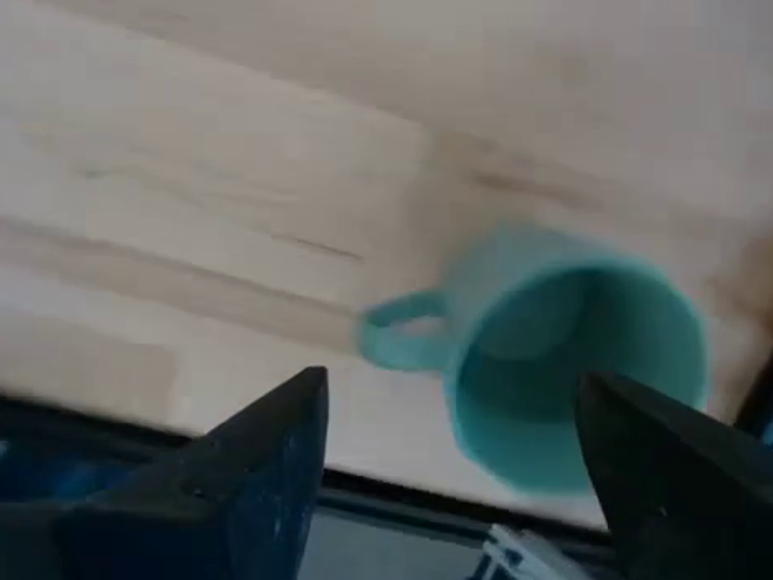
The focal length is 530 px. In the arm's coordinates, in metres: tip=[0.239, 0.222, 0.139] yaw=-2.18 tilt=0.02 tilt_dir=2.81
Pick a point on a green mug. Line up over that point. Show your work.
Green mug: at (555, 308)
Spot straight below the gripper: (425, 222)
Offset right in the picture ~ 0.062 m
Offset up in the picture ~ -0.038 m
Picture right, in the arm's axes = (cos(yaw), sin(yaw)) = (cos(-2.18), sin(-2.18)) = (-0.572, -0.820)
Picture up, in the arm's axes = (-sin(yaw), cos(yaw)) = (0.820, -0.572)
Move = offset right * picture right + offset up * picture up = 0.062 * (-0.572, -0.820) + (-0.038) * (0.820, -0.572) = (-0.067, -0.029) m
Goal = tip + move = (0.239, 0.222) + (-0.067, -0.029) = (0.172, 0.193) m
Distance to move = sqrt((-0.067)**2 + (-0.029)**2) = 0.073 m
Lined up before the move (within 0.02 m)? 0.073 >= 0.02, so no
